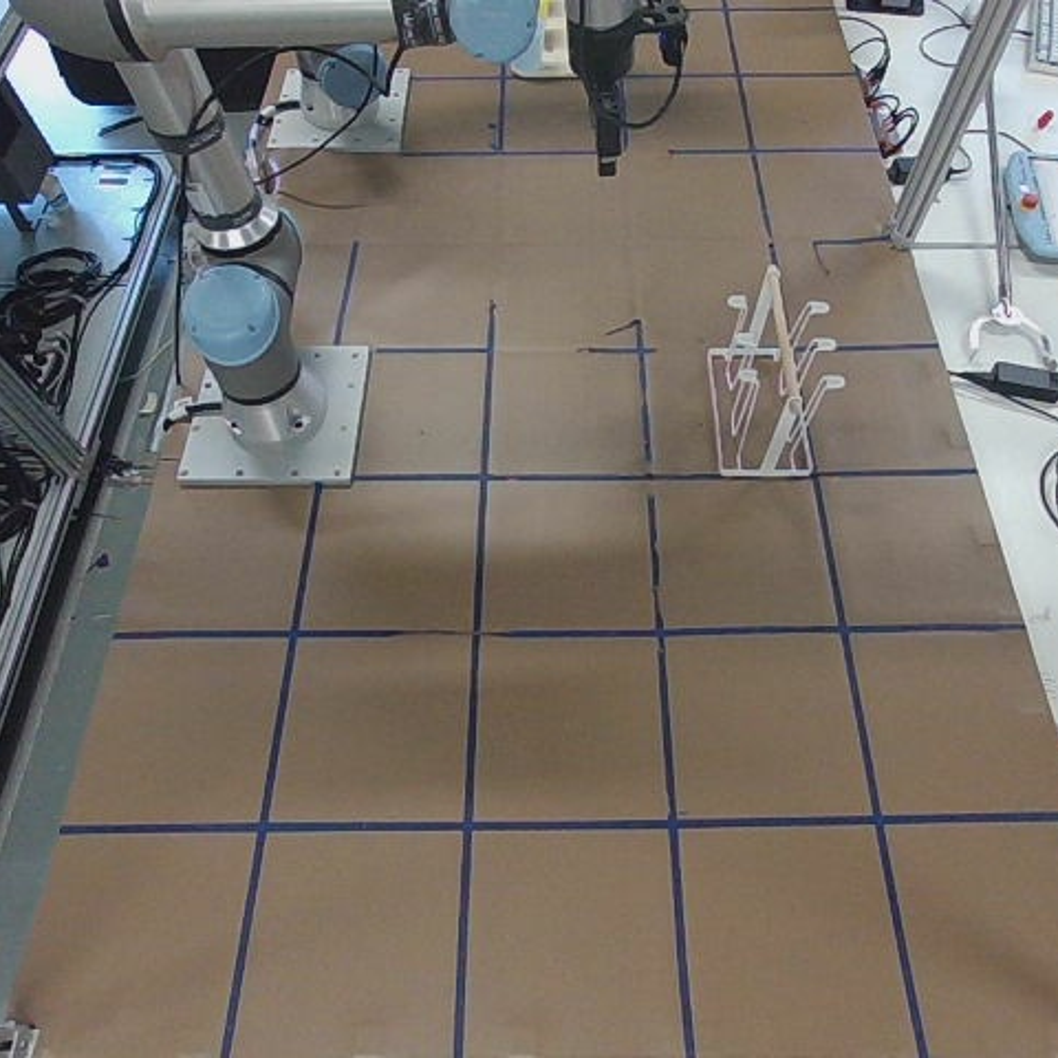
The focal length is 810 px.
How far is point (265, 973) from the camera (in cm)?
87.3
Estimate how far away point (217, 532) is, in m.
1.143
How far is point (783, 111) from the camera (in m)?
1.595
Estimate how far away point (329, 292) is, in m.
1.362
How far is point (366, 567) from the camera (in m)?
1.115
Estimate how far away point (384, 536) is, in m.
1.135
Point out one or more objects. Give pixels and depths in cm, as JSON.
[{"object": "black power adapter", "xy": [1043, 382], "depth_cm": 133.0}, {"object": "aluminium frame post", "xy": [986, 51], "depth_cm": 110.4}]
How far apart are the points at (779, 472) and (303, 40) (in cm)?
79.3
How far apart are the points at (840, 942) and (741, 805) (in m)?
0.169
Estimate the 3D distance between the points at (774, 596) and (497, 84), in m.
1.200
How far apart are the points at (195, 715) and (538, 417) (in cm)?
62.0
